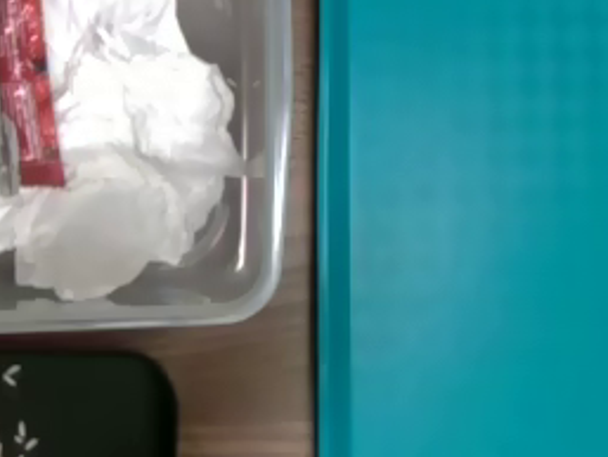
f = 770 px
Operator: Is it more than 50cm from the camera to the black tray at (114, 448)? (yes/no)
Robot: No.
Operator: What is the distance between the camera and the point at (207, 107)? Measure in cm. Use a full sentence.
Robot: The estimated depth of the point at (207, 107) from the camera is 33.4cm.
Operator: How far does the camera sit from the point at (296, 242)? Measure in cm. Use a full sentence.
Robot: The point at (296, 242) lies at roughly 37.1cm from the camera.
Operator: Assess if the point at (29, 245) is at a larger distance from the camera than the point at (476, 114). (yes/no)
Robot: No.
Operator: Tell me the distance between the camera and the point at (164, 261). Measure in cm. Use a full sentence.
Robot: The distance between the camera and the point at (164, 261) comes out to 33.1cm.
